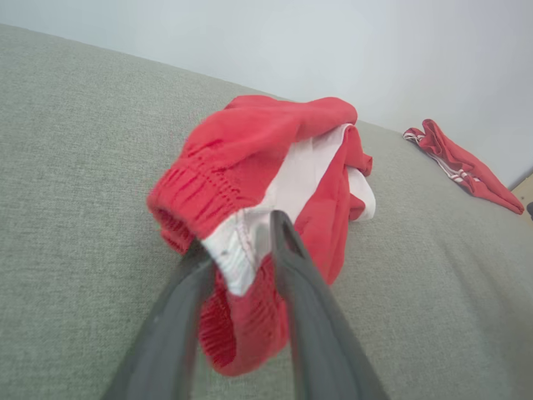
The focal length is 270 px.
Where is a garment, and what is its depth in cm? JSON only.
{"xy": [467, 171], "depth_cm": 43.2}
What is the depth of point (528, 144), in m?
0.932
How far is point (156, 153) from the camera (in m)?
0.204
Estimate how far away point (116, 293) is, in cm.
13.4
